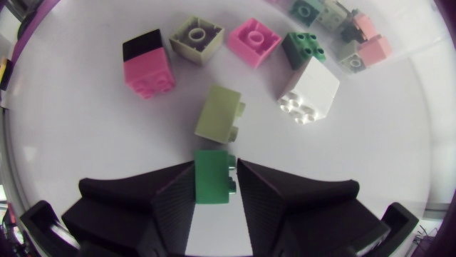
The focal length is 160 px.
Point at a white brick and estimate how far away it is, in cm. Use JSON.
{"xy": [308, 88], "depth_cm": 10.0}
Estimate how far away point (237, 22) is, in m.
0.142
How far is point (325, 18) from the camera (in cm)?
11.2
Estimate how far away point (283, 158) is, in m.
0.121
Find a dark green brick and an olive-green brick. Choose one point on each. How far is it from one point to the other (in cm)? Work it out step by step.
Dark green brick: pixel (212, 179), depth: about 8.6 cm
Olive-green brick: pixel (219, 115), depth: about 9.2 cm
Difference across the image: about 3.6 cm
Depth difference = 9.2 - 8.6 = 0.6 cm
Total distance = sqrt(difference across the image^2 + depth difference^2) = sqrt(3.6^2 + 0.6^2) = 3.6 cm
